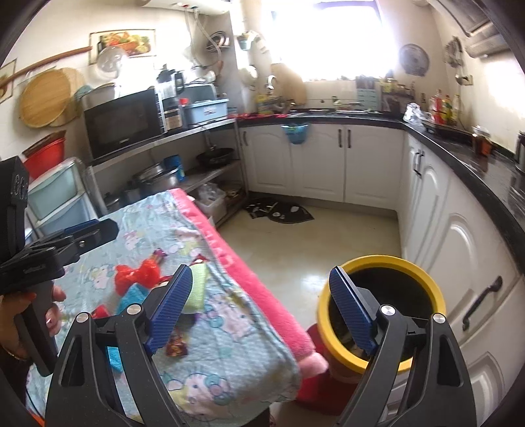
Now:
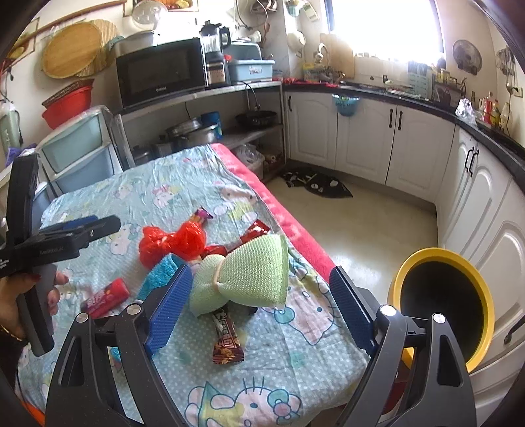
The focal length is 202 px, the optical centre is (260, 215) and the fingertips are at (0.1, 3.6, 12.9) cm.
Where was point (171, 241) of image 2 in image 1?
[136, 274]
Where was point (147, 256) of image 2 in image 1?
[120, 287]
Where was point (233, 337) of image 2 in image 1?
[180, 338]
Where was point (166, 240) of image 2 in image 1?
[133, 274]
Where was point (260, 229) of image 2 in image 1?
[200, 261]
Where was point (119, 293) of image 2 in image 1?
[102, 315]
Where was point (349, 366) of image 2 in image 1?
[266, 358]
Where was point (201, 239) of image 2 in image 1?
[156, 272]
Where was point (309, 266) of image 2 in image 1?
[236, 285]
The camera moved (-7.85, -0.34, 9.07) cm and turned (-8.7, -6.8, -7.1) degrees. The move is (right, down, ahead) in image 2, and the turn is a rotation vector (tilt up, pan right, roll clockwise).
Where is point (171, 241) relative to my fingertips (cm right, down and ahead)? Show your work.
Same point in image 1: (136, 274)
Lens distortion: too large to triangulate
Estimated depth ≈ 26.3 cm
Right of the camera ≈ -12.6 cm
Down from the camera ≈ 3.6 cm
From the fingertips = (right, down, depth) − fingertips = (-12.6, 3.6, 26.3) − (0.1, 3.6, 12.9) = (-12.7, 0.0, 13.4) cm
Between the fingers? no
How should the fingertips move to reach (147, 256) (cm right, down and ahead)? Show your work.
Same point in image 1: (120, 287)
Lens distortion: too large to triangulate
Estimated depth ≈ 25.6 cm
Right of the camera ≈ -16.5 cm
Down from the camera ≈ 5.9 cm
From the fingertips = (right, down, depth) − fingertips = (-16.5, 5.9, 25.6) − (0.1, 3.6, 12.9) = (-16.6, 2.3, 12.7) cm
Between the fingers? no
